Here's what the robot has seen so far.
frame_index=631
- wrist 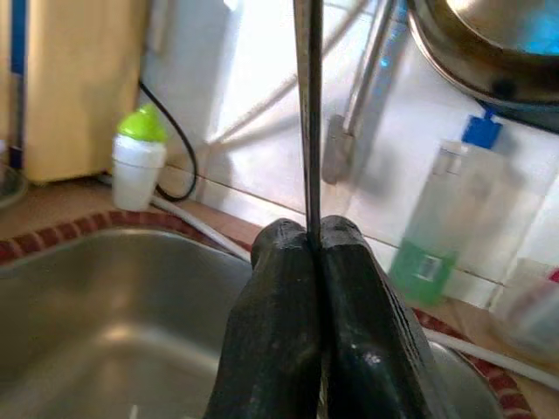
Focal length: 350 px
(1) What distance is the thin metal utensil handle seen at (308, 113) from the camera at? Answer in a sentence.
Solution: Seen from the camera, the thin metal utensil handle seen at (308, 113) lies at a depth of 0.066 metres.
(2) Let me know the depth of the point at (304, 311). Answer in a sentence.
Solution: Seen from the camera, the point at (304, 311) lies at a depth of 0.061 metres.
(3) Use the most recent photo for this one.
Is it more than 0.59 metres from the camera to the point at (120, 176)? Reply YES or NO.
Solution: NO.
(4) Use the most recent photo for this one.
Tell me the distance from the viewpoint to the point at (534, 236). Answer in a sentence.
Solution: The camera sees the point at (534, 236) at a depth of 0.383 metres.
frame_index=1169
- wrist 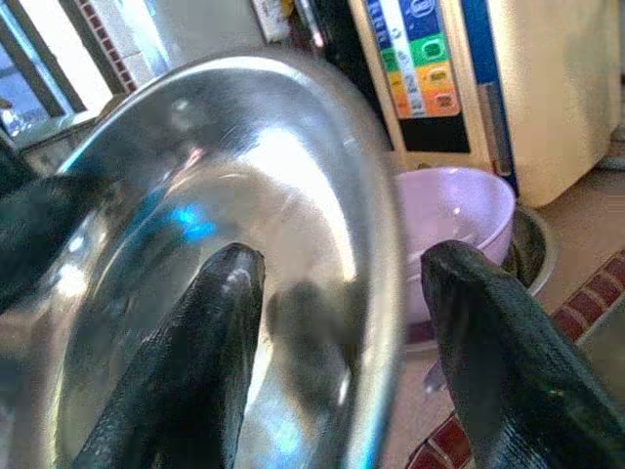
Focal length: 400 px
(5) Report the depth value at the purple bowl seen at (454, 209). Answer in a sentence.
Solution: The camera is separated from the purple bowl seen at (454, 209) by 0.284 metres.
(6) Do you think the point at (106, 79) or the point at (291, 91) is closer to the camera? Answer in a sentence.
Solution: Between the point at (106, 79) and the point at (291, 91), the one closer to the camera is the point at (291, 91).
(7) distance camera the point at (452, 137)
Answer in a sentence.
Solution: The depth at the point at (452, 137) is 0.304 metres.
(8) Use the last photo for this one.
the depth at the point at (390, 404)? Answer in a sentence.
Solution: The point at (390, 404) is at a depth of 0.058 metres.
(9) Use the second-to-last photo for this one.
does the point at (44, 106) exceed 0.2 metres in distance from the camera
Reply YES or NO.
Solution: YES.
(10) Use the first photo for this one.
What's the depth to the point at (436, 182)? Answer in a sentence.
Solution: In camera coordinates, the point at (436, 182) has a depth of 0.355 metres.
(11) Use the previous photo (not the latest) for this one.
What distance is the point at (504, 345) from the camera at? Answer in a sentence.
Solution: The depth at the point at (504, 345) is 0.338 metres.
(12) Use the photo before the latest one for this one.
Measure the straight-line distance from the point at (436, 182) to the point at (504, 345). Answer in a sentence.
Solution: A straight line from the point at (436, 182) to the point at (504, 345) would be 0.171 metres long.
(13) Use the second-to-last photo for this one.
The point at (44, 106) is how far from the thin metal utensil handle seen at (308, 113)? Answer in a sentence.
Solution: The point at (44, 106) lies at a distance from the thin metal utensil handle seen at (308, 113) of about 0.347 metres.
